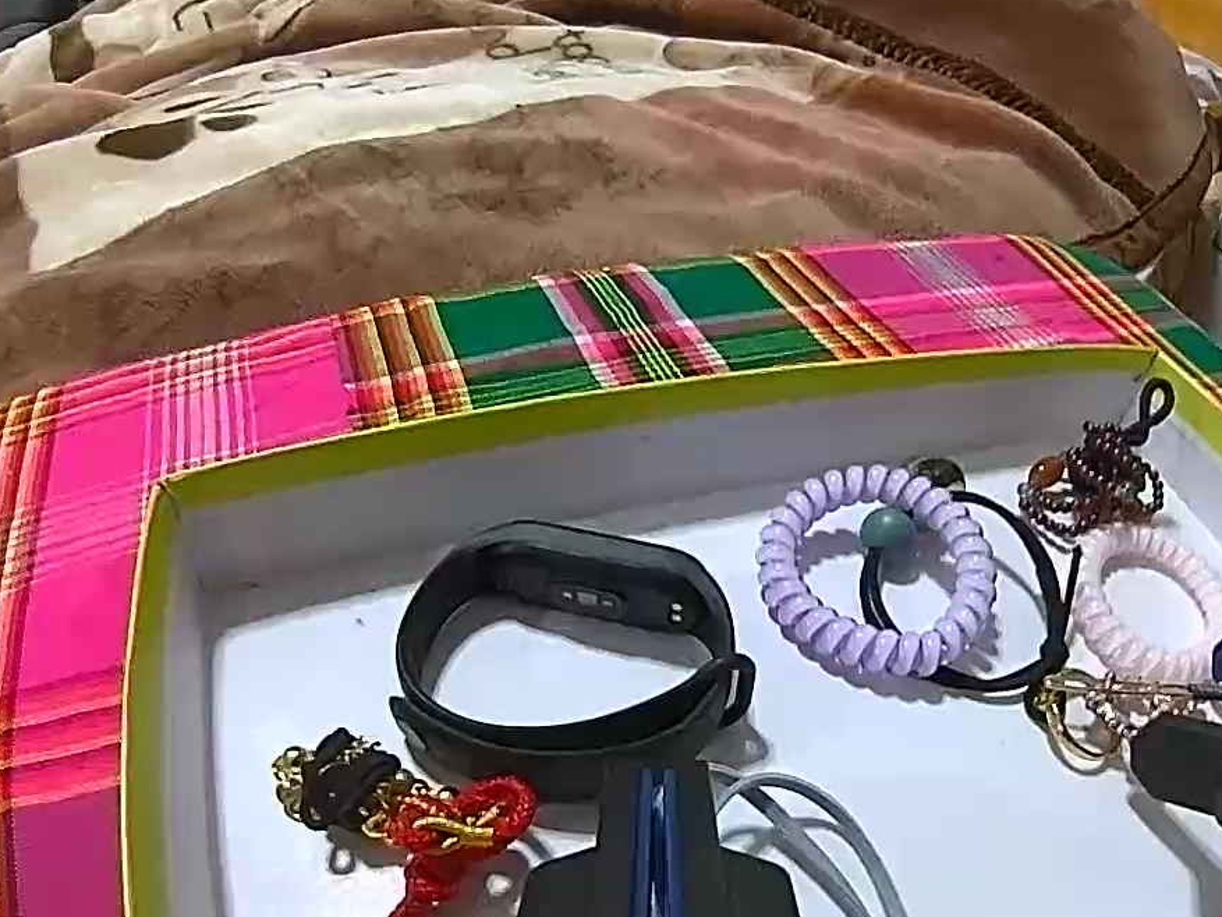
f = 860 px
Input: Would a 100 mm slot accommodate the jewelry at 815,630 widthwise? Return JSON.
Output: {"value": true}
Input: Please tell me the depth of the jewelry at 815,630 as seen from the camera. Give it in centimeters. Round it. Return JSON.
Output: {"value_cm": 18}
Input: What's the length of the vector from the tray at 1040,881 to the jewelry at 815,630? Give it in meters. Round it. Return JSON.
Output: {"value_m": 0.07}
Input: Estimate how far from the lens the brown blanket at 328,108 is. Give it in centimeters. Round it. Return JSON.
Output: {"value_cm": 54}
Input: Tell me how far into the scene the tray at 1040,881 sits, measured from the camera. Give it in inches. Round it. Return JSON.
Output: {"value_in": 6}
